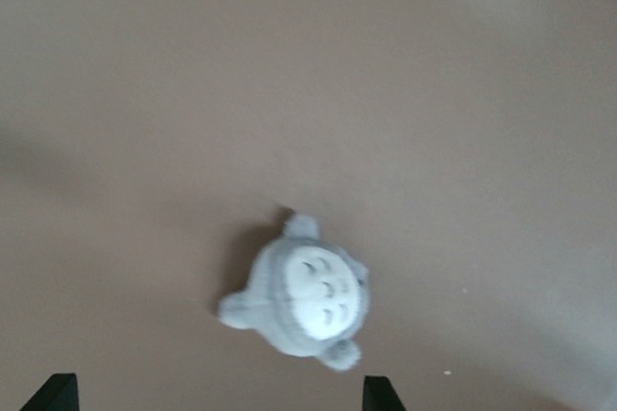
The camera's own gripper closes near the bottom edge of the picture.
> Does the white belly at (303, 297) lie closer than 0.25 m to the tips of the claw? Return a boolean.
True
